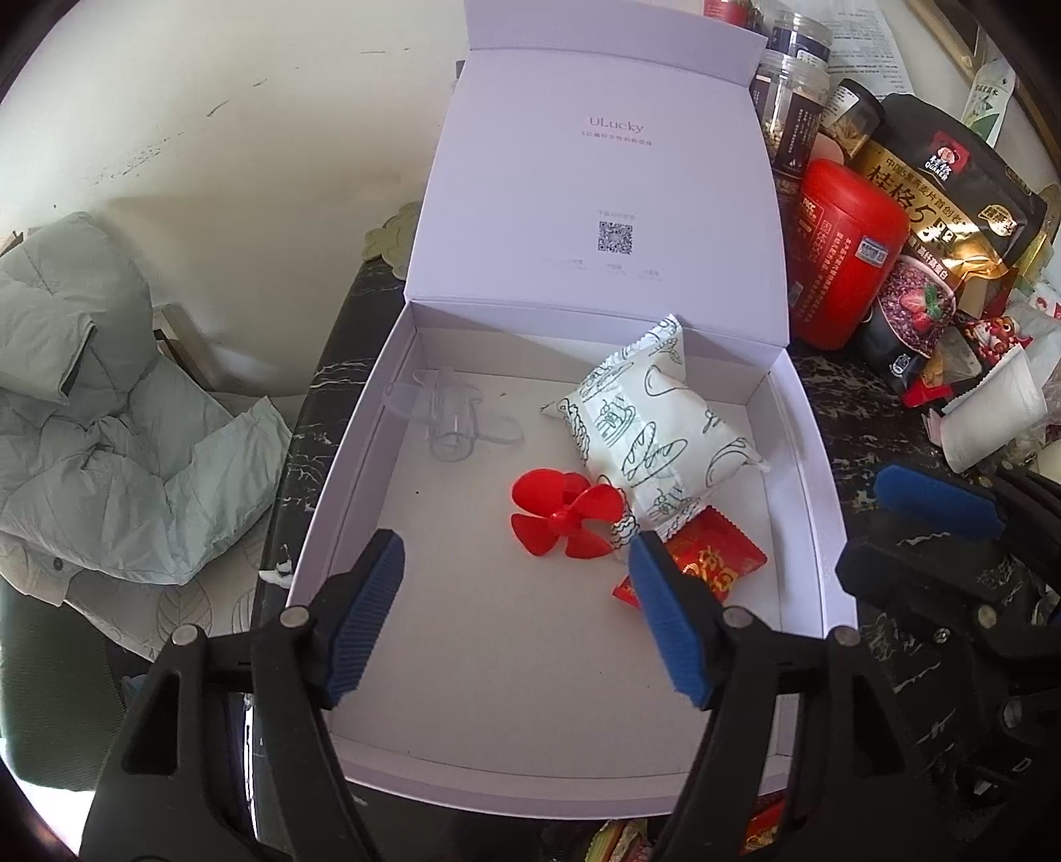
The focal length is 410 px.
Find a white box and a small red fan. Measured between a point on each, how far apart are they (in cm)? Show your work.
White box: at (514, 689), depth ≈ 15.2 cm
Small red fan: at (561, 501), depth ≈ 17.1 cm
Gap in the image plane ≈ 8.6 cm
Depth gap = 17.1 - 15.2 = 1.9 cm
Total distance = √(gap in the image plane² + depth gap²) = √(8.6² + 1.9²) = 8.8 cm
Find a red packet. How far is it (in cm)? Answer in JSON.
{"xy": [709, 549], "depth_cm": 16.7}
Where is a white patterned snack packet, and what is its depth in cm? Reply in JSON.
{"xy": [646, 435], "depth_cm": 17.1}
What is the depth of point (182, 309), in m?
0.49
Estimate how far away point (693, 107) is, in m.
0.20
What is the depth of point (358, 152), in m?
0.35
